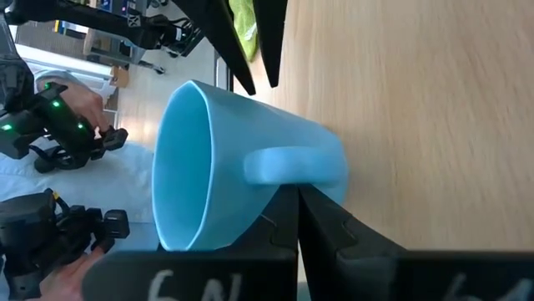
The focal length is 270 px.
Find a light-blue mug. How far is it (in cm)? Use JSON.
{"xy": [238, 147], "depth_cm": 11.2}
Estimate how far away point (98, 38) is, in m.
3.49
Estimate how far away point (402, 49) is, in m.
0.15
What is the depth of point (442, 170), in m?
0.12
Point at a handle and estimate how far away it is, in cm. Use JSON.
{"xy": [288, 164], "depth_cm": 10.2}
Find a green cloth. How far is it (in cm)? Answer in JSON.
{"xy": [244, 26], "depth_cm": 53.6}
